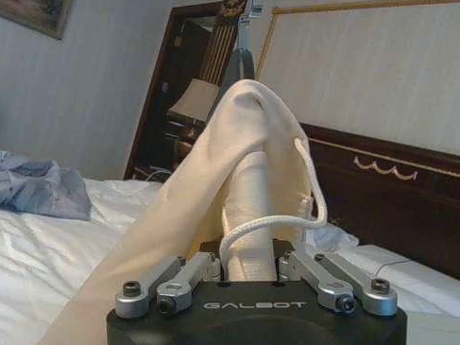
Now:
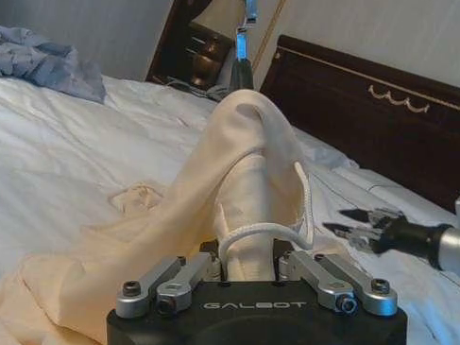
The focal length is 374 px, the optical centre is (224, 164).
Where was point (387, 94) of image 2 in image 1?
[373, 164]
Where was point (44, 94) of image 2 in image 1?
[26, 223]
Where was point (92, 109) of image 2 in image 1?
[78, 232]
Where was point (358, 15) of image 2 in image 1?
[330, 91]
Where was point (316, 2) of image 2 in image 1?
[288, 81]
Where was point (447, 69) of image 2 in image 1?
[426, 135]
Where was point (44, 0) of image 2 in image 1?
[21, 103]
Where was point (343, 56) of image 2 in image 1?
[322, 130]
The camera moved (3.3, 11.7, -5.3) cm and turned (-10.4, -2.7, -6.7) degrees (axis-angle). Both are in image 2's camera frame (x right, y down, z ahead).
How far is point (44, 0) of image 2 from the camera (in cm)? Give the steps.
Match in image 1: (21, 103)
Lens distortion: small
Without the rotation = (21, 103) rotated by (10.4, 2.7, 6.7) degrees = (46, 9)
Shift in y = 9 − 0 = 9 px, too small to triangulate
Depth ≈ 318.4 cm
